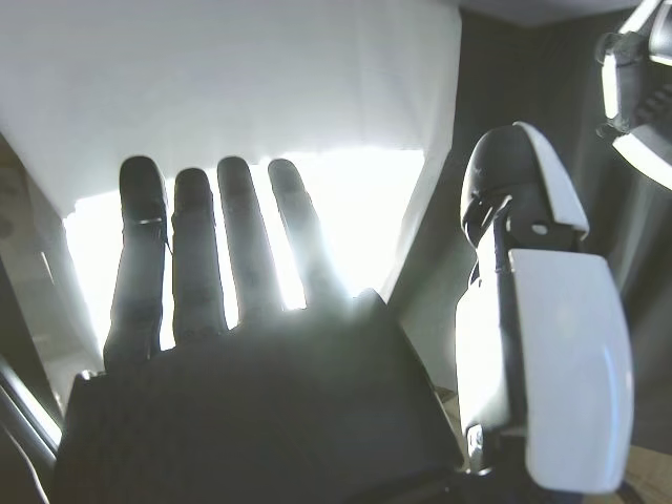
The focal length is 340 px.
Q1. What depth would a depth sensor at the camera report for the spot at pixel (322, 101)? Use metres.
A1. The camera is 0.459 metres from the spot at pixel (322, 101).

Q2. distance from camera to the spot at pixel (410, 151)? Use metres.
A2. About 0.587 metres.

Q3. depth of the spot at pixel (224, 64)
Use metres.
A3. The spot at pixel (224, 64) sits about 0.376 metres away.

Q4. Tell me the distance between the camera and the spot at pixel (377, 96). Use metres.
A4. Close to 0.501 metres.

Q5. whether the spot at pixel (444, 179) is farther from the viewer than the spot at pixel (345, 156)
Return a boolean.
A5. True

